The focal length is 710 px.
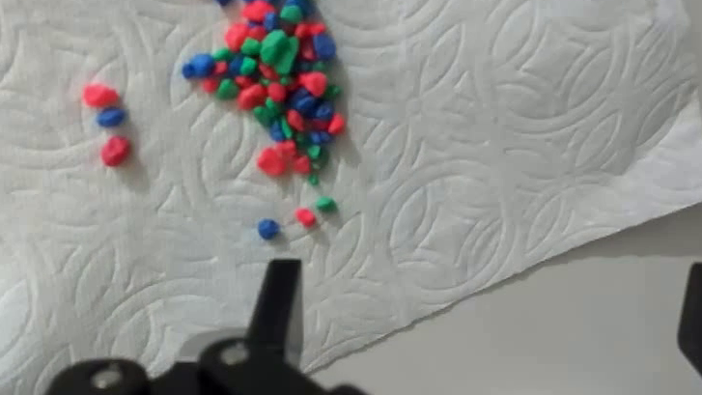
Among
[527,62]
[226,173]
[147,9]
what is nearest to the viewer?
[147,9]

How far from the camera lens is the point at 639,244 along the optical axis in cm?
30.3

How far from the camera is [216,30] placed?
0.222m

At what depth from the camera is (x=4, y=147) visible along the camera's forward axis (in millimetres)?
212

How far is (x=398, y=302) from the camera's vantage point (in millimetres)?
271

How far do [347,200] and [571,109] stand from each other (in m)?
0.094

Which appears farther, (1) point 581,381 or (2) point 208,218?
(1) point 581,381

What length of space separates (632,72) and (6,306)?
23.8 cm

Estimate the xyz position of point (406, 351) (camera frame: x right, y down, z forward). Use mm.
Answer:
(22, 61, 278)

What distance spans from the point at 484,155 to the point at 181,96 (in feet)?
0.367

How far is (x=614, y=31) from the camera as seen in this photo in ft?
0.876

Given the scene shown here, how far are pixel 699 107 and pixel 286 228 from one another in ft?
0.583

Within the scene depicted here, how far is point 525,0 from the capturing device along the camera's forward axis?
25.2cm

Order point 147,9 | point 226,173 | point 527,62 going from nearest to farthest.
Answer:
point 147,9
point 226,173
point 527,62

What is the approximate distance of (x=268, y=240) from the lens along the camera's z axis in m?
0.247

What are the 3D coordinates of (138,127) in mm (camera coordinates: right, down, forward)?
(-66, -22, 223)

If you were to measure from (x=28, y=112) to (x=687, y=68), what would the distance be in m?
0.241

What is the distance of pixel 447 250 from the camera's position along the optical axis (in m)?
0.271

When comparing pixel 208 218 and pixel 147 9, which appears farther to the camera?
pixel 208 218

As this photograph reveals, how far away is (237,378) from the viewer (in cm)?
10.8

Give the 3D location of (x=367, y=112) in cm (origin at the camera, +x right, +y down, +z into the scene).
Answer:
(0.6, -2.9, 24.5)

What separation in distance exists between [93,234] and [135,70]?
5.4 centimetres

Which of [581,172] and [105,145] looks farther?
[581,172]
